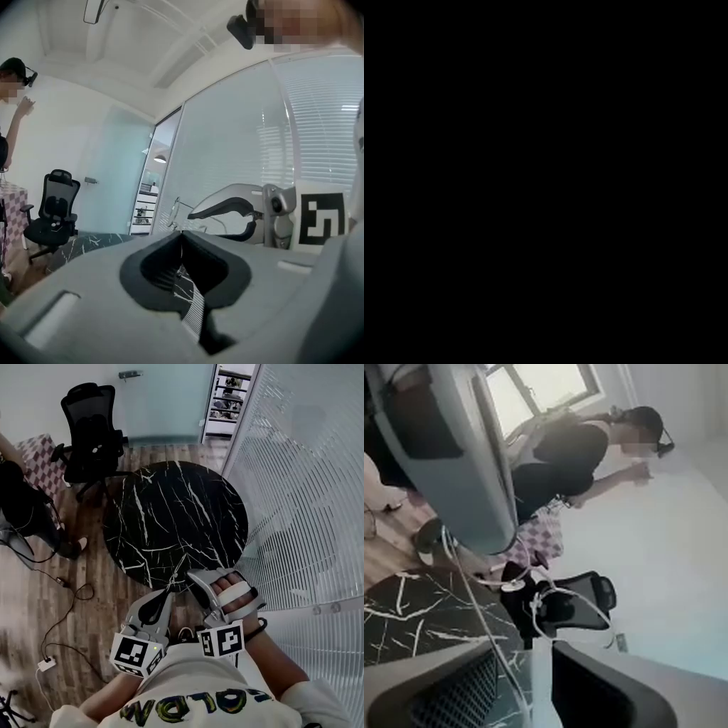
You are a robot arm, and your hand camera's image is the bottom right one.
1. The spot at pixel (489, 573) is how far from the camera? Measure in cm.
About 214.5 centimeters.
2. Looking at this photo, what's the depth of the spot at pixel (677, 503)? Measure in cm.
About 224.3 centimeters.
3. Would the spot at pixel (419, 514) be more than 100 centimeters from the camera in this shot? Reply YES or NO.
YES.
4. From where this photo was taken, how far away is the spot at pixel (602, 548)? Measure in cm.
About 236.8 centimeters.
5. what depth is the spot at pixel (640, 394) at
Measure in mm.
About 2294 millimeters.
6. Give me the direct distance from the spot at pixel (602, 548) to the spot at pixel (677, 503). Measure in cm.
About 102.3 centimeters.
